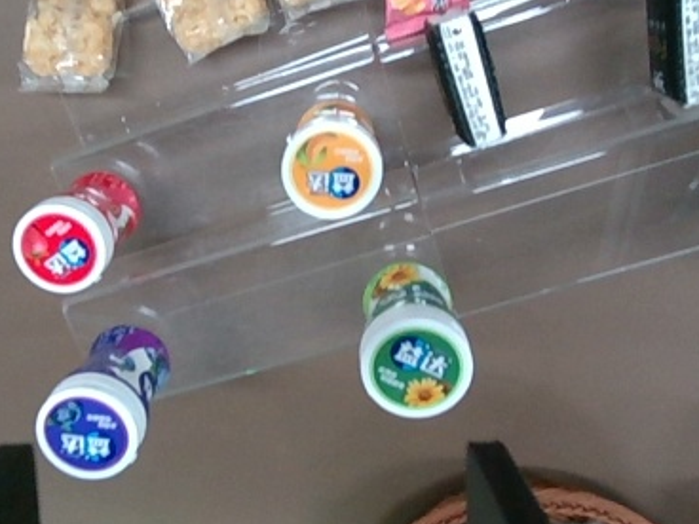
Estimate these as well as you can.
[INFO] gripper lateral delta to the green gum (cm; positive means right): 6
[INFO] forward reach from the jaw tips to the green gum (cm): 20
